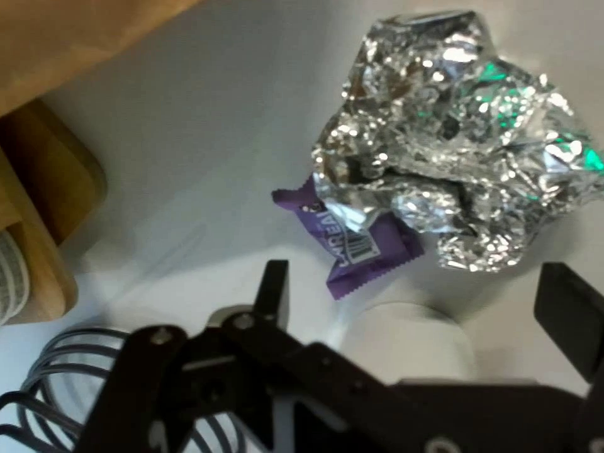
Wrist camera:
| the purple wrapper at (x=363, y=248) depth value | 199 millimetres. |
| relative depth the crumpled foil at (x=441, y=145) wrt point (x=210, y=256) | -93 millimetres. |
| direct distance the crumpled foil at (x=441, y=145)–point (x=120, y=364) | 128 millimetres. |
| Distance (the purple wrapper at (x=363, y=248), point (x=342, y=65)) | 77 millimetres. |
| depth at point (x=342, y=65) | 192 millimetres. |
